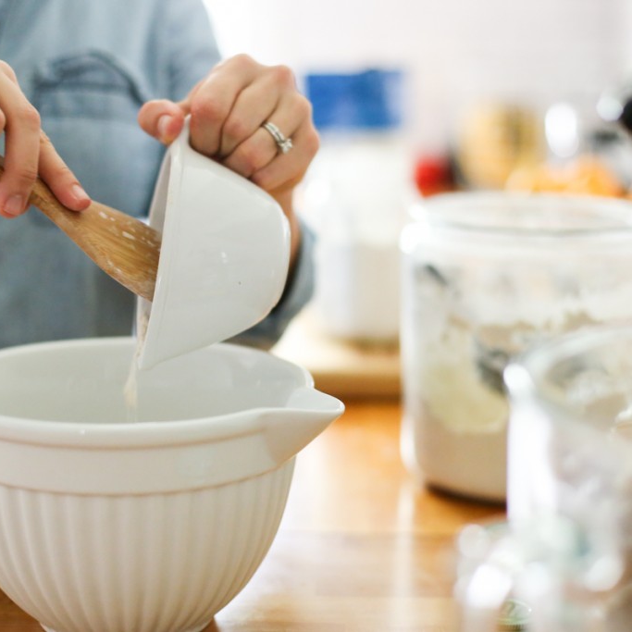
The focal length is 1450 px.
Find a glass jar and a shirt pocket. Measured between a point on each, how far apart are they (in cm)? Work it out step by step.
Glass jar: pixel (506, 309), depth ≈ 97.9 cm
Shirt pocket: pixel (97, 127), depth ≈ 99.5 cm
Difference across the image ≈ 30.5 cm
Depth difference = 99.5 - 97.9 = 1.6 cm
Total distance = sqrt(difference across the image^2 + depth difference^2) = sqrt(30.5^2 + 1.6^2) = 30.5 cm
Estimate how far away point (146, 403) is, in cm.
87.0
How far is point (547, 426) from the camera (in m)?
0.60
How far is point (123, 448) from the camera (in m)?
0.69
